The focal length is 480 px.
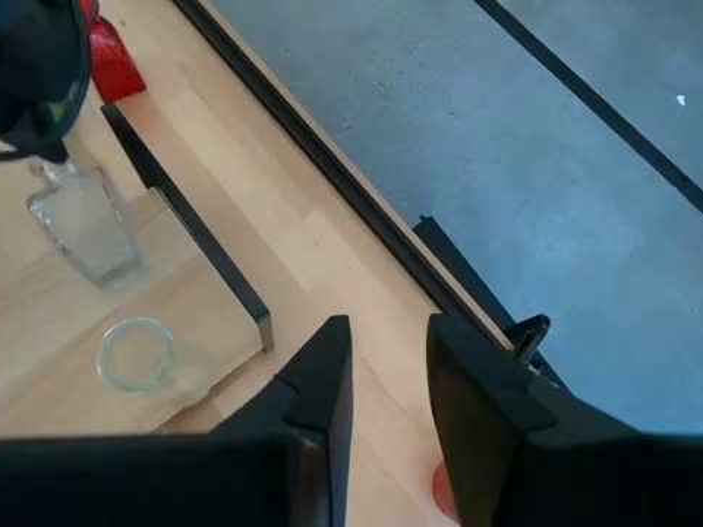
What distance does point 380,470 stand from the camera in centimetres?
46.1

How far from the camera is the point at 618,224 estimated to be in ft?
5.172

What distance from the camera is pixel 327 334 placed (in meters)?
0.095

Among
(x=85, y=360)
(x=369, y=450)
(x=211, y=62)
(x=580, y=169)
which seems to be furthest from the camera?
(x=580, y=169)

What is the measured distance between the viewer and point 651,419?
1.393m

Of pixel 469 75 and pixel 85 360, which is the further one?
pixel 469 75

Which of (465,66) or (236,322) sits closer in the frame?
(236,322)

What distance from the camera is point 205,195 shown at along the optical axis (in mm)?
522

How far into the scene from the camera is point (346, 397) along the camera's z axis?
0.291ft

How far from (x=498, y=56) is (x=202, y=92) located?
1.473 meters

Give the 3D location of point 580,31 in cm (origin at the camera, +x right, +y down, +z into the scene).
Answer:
(86.8, -88.0, 181.4)

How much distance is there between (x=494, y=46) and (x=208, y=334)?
169.5 centimetres

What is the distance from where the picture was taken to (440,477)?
46.4 centimetres

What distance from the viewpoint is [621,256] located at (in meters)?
1.542

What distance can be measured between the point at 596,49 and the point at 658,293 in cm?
94.3

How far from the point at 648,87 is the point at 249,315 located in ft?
6.263

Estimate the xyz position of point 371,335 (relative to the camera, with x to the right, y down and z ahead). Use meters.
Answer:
(0.020, 0.076, 0.500)

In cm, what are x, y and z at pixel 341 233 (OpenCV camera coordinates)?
(-1.1, -3.3, 52.9)

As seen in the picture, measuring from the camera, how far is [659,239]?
62.15 inches

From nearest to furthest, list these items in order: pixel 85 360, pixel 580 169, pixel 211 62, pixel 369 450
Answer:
pixel 85 360 → pixel 369 450 → pixel 211 62 → pixel 580 169

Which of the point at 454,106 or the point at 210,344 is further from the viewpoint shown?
the point at 454,106

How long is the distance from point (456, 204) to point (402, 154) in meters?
0.239

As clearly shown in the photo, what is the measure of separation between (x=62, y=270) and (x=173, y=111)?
0.226m
